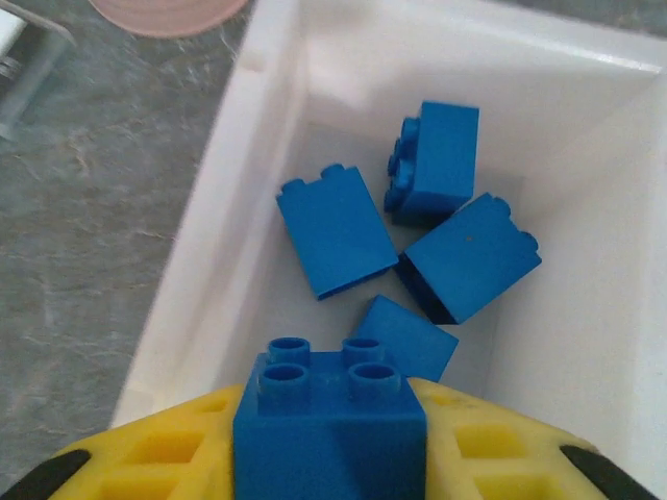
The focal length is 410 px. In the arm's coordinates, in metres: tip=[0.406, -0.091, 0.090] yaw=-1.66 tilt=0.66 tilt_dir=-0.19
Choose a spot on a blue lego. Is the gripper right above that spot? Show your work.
Blue lego: pixel (329, 424)
Where the gripper would land: (333, 402)
Error right in the image ≈ -0.003 m
Error up in the image ≈ 0.002 m
Image right, in the arm's axes = (cos(yaw), sin(yaw)) = (cos(-1.66), sin(-1.66)) = (-0.089, -0.996)
Image up, in the arm's axes = (-sin(yaw), cos(yaw)) = (0.996, -0.089)
Move = error right * image right + error up * image up = -0.003 * (-0.089, -0.996) + 0.002 * (0.996, -0.089) = (0.002, 0.003) m
Target = tip + move = (0.406, -0.091) + (0.002, 0.003) = (0.408, -0.088) m
Length of the move = sqrt(0.002^2 + 0.003^2) = 0.004 m
Lined up (within 0.02 m)? 0.004 < 0.02, so yes
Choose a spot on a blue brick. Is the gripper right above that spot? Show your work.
Blue brick: pixel (475, 254)
Where the gripper would land: (333, 402)
Error right in the image ≈ 0.052 m
Error up in the image ≈ 0.043 m
Image right, in the arm's axes = (cos(yaw), sin(yaw)) = (cos(-1.66), sin(-1.66)) = (-0.089, -0.996)
Image up, in the arm's axes = (-sin(yaw), cos(yaw)) = (0.996, -0.089)
Move = error right * image right + error up * image up = 0.052 * (-0.089, -0.996) + 0.043 * (0.996, -0.089) = (0.038, -0.056) m
Target = tip + move = (0.406, -0.091) + (0.038, -0.056) = (0.444, -0.147) m
Length of the move = sqrt(0.038^2 + (-0.056)^2) = 0.068 m
Lined up (within 0.02 m)? 0.068 >= 0.02, so no
